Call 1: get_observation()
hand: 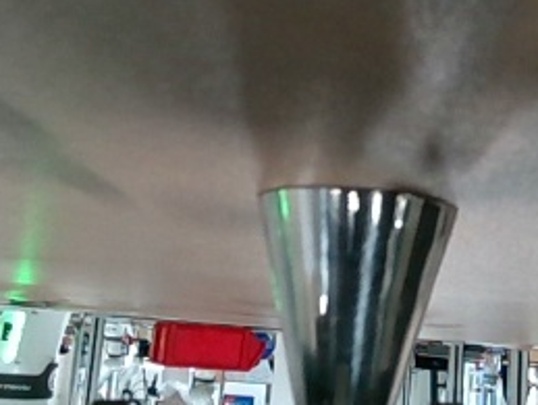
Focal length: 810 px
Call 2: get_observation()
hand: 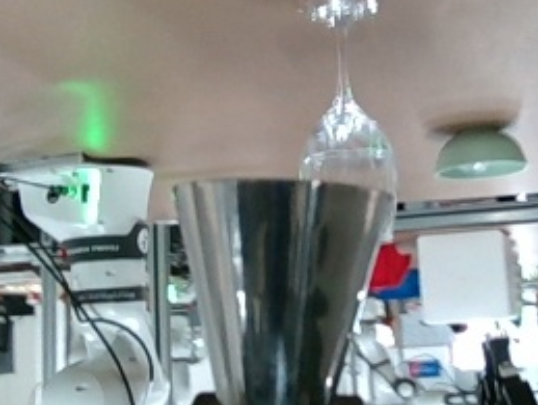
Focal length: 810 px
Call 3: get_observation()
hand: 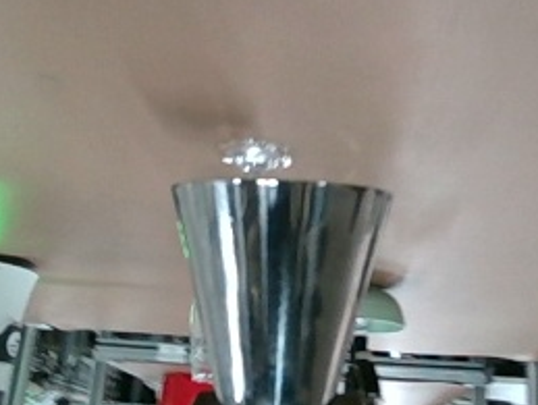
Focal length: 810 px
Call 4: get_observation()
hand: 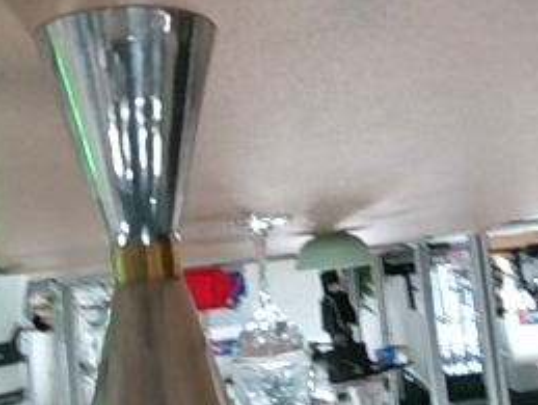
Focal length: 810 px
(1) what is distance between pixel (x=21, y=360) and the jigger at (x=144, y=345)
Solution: 1.215 m
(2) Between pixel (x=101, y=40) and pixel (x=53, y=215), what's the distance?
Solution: 0.405 m
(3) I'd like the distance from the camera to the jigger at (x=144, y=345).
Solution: 0.168 m
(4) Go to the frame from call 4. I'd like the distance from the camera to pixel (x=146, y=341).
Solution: 0.168 m
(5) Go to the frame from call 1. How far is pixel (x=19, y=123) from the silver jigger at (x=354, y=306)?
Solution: 0.069 m
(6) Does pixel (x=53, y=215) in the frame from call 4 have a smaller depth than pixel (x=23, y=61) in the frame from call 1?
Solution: Nope
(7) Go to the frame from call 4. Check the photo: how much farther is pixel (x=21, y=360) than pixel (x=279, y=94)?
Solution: 1.049 m
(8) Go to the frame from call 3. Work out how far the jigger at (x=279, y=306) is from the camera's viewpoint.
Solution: 0.138 m
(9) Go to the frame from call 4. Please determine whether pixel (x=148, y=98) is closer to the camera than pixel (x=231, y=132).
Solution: Yep
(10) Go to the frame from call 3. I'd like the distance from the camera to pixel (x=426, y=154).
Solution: 0.679 m
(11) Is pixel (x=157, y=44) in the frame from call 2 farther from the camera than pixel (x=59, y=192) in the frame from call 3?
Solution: Nope
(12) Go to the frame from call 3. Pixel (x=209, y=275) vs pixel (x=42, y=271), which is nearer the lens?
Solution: Pixel (x=209, y=275)
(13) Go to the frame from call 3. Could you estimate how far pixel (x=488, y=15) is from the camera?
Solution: 0.457 m
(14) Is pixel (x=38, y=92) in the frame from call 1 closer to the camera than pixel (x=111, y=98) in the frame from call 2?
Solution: Yep
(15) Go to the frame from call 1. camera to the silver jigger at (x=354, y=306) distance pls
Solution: 0.153 m
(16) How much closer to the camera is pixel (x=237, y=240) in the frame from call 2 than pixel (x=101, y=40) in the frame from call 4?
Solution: 0.032 m
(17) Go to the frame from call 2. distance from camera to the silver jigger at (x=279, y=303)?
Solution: 0.136 m
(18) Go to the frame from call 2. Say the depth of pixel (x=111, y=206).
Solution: 1.202 m
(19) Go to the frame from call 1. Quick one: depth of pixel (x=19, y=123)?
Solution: 0.123 m
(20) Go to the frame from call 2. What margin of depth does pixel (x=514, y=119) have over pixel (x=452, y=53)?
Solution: 0.303 m
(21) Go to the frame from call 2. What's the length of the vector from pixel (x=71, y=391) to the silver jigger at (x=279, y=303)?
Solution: 1.009 m
